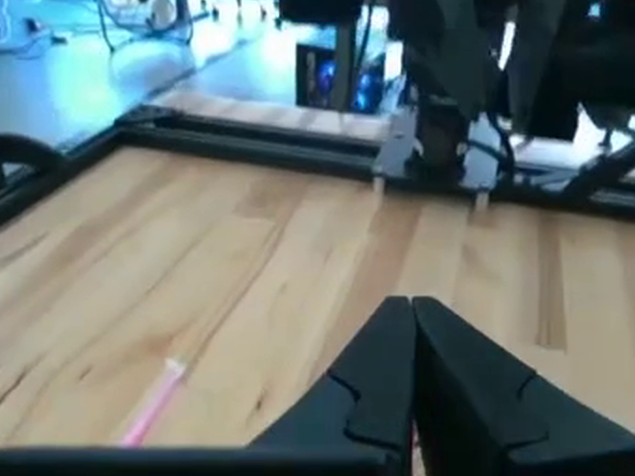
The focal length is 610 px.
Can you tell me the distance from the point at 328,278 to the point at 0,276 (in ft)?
0.875

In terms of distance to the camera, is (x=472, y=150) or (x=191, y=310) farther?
(x=472, y=150)

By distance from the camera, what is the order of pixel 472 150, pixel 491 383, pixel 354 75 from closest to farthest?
1. pixel 491 383
2. pixel 472 150
3. pixel 354 75

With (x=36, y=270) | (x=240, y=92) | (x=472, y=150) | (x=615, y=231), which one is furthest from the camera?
(x=240, y=92)

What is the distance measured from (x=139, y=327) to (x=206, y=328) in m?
0.050

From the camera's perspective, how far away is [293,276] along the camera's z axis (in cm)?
51.3

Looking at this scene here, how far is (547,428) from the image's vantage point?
6.0 centimetres

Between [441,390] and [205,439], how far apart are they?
0.319 m

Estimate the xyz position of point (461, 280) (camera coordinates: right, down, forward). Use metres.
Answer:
(0.123, 0.036, 0.509)

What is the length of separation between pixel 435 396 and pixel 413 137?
24.47 inches

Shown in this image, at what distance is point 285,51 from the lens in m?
3.882

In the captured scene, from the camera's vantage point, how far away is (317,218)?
0.598 m

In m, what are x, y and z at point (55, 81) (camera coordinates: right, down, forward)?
(-1.473, -0.885, 3.492)

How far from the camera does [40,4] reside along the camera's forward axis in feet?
14.902

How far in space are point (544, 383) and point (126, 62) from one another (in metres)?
4.051

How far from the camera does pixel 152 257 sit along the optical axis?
536 mm

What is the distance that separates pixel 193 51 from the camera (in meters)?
4.015

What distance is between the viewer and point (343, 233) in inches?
22.59

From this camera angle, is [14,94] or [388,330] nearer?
[388,330]

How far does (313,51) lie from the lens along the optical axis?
2438 millimetres

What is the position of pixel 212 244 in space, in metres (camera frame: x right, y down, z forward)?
(-0.093, 0.006, 0.555)

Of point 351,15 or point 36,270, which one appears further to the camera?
point 36,270

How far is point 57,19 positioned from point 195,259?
14.487 ft
